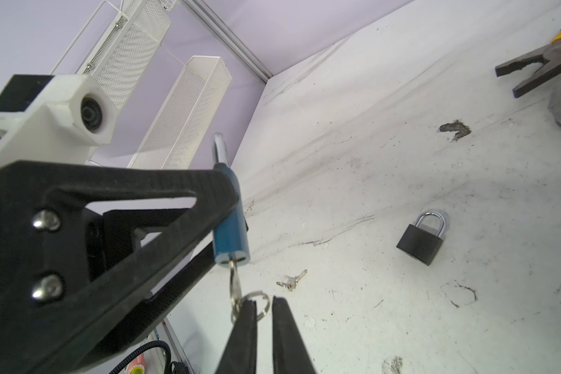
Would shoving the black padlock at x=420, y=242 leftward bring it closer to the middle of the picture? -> Yes
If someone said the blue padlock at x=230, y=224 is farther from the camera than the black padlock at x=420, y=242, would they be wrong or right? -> Wrong
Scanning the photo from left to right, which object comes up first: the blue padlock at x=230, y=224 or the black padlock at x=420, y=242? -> The blue padlock
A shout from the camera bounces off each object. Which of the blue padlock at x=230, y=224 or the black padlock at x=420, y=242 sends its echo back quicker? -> The blue padlock
